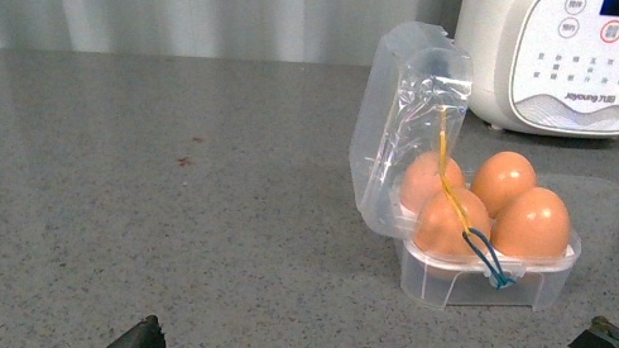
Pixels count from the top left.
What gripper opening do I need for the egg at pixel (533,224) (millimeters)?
Close to 39 millimeters.
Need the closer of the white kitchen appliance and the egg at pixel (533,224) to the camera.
It looks like the egg is nearer.
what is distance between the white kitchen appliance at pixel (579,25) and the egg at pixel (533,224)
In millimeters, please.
About 255 millimeters.
